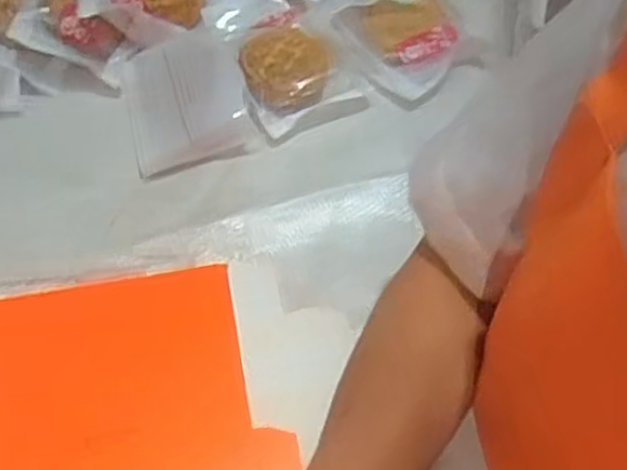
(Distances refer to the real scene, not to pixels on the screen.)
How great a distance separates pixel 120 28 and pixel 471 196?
36.5cm

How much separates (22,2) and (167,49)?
0.120 metres

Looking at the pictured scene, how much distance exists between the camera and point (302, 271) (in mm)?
528

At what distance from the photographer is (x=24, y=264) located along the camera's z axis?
0.524 metres

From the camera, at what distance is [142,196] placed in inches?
22.23

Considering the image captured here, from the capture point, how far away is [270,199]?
21.83 inches

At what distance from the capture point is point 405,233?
546 mm

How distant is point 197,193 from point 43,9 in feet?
0.611

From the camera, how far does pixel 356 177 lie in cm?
56.7

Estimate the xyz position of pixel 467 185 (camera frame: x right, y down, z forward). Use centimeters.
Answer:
(6.9, -2.2, 35.4)

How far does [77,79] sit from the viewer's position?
610mm

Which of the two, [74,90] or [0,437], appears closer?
[0,437]

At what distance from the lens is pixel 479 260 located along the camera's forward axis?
367mm

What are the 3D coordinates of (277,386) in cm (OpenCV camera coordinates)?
(-2.2, 9.2, 46.9)

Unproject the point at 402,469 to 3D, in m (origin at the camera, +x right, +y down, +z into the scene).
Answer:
(0.042, 0.110, 0.361)

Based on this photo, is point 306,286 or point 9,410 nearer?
point 9,410

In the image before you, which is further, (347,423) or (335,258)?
(335,258)

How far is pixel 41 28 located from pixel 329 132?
0.229 meters

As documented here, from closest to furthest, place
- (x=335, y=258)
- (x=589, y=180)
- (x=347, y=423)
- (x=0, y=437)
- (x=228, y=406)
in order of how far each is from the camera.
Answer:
(x=589, y=180)
(x=347, y=423)
(x=0, y=437)
(x=228, y=406)
(x=335, y=258)

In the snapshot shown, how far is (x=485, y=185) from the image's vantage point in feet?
1.134

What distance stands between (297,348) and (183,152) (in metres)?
0.176

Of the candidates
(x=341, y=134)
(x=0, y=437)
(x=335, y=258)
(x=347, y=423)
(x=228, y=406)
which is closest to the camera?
(x=347, y=423)

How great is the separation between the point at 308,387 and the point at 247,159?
192 millimetres
